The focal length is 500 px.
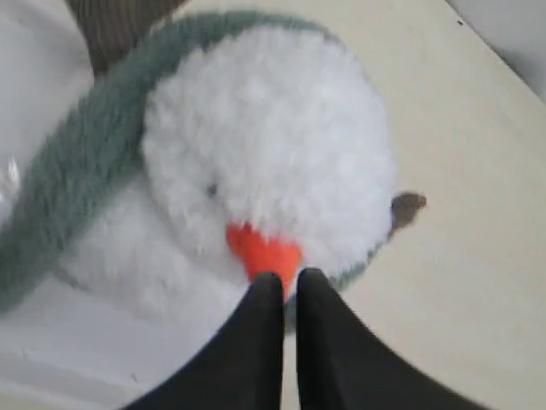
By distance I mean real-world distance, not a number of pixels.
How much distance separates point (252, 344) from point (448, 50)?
1.525ft

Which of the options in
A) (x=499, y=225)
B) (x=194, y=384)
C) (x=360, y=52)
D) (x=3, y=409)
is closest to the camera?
(x=194, y=384)

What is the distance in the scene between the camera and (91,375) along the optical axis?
311 mm

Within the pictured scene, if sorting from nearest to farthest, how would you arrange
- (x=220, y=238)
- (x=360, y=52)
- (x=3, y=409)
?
(x=220, y=238) < (x=3, y=409) < (x=360, y=52)

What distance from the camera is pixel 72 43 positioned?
0.304 meters

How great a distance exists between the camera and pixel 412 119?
1.487ft

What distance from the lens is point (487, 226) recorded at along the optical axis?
19.65 inches

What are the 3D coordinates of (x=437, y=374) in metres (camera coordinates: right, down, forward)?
(0.147, 0.151, 0.454)

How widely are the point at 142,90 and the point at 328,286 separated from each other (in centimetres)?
10.5

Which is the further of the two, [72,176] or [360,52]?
[360,52]

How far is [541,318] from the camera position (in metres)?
0.533

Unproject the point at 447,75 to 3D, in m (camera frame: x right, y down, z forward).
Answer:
(0.167, -0.125, 0.477)

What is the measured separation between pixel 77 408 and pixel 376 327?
9.34 inches

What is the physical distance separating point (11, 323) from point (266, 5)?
0.908ft

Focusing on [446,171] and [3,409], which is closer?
[3,409]

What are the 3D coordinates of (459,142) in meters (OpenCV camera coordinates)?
(0.181, -0.060, 0.484)

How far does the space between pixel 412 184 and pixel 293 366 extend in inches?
7.55

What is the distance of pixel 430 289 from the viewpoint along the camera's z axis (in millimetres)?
456

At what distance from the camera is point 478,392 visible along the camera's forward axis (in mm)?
478

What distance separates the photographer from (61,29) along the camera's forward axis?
300 millimetres

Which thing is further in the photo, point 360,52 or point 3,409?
point 360,52

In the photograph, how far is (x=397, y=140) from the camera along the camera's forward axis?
1.454 ft

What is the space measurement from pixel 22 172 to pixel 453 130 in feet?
1.231
